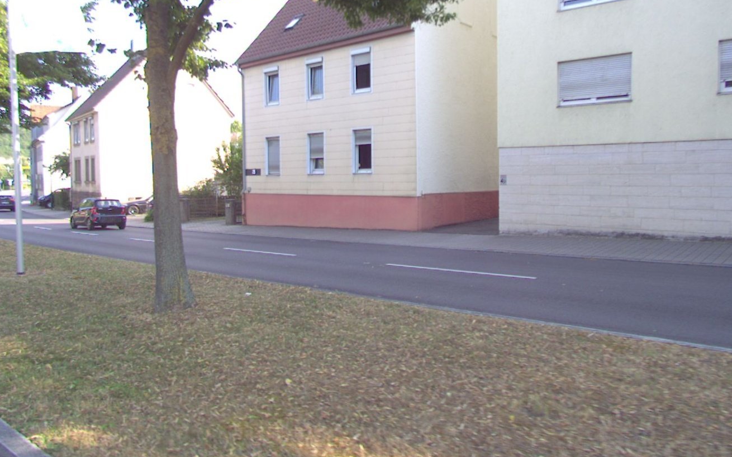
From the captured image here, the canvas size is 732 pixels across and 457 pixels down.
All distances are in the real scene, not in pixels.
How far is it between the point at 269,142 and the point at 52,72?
10.8 metres

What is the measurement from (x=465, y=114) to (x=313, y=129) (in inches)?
232

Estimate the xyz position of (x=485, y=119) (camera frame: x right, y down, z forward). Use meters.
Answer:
(4.80, -4.28, 22.34)

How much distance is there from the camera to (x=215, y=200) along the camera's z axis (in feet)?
98.4

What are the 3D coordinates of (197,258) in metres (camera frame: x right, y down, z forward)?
(-4.03, 0.70, 13.29)

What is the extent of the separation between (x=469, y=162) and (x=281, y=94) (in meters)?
8.13

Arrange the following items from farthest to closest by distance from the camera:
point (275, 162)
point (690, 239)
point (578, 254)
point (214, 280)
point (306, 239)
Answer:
point (275, 162) → point (306, 239) → point (690, 239) → point (578, 254) → point (214, 280)

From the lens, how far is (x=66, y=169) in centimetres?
4886

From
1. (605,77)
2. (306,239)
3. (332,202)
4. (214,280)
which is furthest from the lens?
(332,202)

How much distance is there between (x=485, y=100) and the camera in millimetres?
22247

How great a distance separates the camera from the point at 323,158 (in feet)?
70.3

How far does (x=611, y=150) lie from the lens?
49.3 ft

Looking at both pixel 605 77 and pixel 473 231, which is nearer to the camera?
pixel 605 77

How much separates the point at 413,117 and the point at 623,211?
7162 millimetres

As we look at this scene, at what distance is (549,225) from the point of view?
16245mm

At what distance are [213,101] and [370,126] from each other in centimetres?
2561

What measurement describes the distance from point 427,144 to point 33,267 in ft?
41.1

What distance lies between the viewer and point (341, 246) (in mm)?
16476

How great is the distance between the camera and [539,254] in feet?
44.0

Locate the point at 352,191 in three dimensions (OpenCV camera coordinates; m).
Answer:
(-0.49, -1.34, 20.61)

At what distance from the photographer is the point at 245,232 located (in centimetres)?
2273

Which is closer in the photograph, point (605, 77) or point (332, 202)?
point (605, 77)

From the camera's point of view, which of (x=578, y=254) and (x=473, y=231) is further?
(x=473, y=231)
